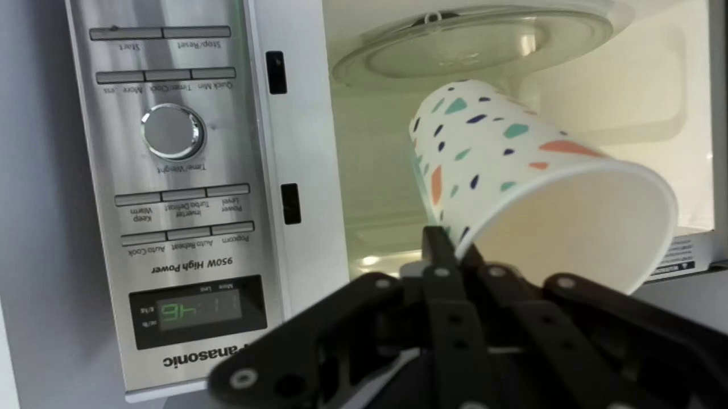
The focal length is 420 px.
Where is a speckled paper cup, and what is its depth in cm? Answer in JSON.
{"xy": [495, 144], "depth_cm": 16.6}
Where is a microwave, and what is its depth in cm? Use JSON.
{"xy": [307, 142], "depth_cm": 27.0}
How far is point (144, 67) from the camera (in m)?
0.214
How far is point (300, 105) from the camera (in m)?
0.268
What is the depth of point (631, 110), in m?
0.428
